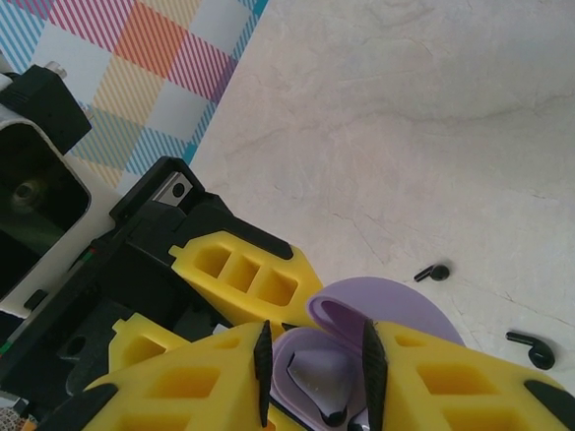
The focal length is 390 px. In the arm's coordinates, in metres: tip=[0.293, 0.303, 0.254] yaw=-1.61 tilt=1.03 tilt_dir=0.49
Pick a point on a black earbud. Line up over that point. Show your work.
Black earbud: pixel (542, 356)
Where the gripper would land: (335, 342)
Error right in the image ~ 0.000 m
Error up in the image ~ -0.008 m
Image right, in the arm's axes = (cos(yaw), sin(yaw)) = (cos(-1.61), sin(-1.61)) = (-0.039, -0.999)
Image up, in the arm's axes = (-sin(yaw), cos(yaw)) = (0.999, -0.039)
Move = error right * image right + error up * image up = 0.000 * (-0.039, -0.999) + (-0.008) * (0.999, -0.039) = (-0.008, 0.000) m
Target = tip + move = (0.293, 0.303) + (-0.008, 0.000) = (0.285, 0.303) m
Distance to move = sqrt((-0.008)**2 + 0.000**2) = 0.008 m
Already lined up (within 0.02 m)? 0.008 < 0.02, so yes
